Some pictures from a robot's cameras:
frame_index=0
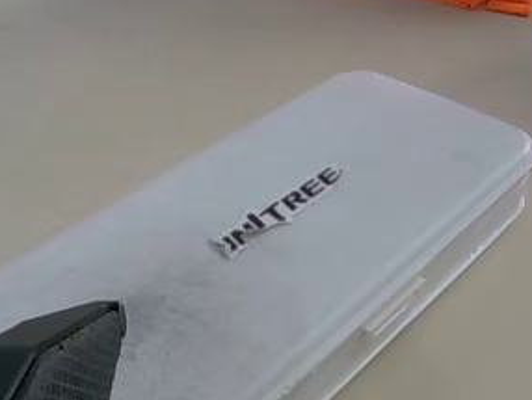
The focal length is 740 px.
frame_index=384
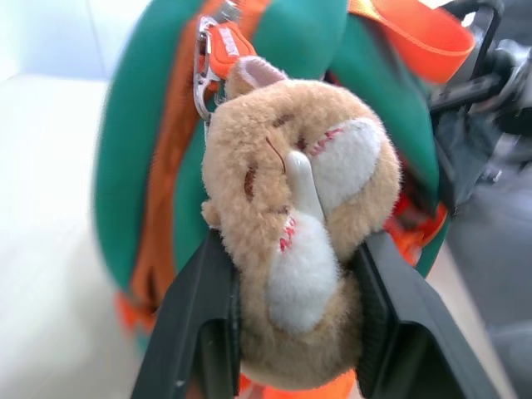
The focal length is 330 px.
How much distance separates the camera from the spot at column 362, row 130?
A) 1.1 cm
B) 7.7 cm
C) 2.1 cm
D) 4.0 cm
B)
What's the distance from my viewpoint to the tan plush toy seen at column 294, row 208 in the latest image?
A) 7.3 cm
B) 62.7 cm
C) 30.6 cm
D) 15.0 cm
A)
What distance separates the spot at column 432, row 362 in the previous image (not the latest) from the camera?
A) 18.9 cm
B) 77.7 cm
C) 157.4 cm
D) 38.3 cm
A)
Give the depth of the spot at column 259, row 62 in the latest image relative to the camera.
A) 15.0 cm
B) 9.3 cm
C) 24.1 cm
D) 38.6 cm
B)
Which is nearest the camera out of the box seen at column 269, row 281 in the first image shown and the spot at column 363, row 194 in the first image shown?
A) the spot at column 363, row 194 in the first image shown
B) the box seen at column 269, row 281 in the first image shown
B)
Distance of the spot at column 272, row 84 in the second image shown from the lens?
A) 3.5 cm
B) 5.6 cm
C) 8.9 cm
C)
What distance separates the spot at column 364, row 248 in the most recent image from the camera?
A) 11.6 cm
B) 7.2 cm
B)
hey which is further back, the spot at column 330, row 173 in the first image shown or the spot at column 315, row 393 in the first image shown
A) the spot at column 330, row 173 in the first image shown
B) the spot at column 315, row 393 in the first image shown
A)
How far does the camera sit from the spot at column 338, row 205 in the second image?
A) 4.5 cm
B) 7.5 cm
B)
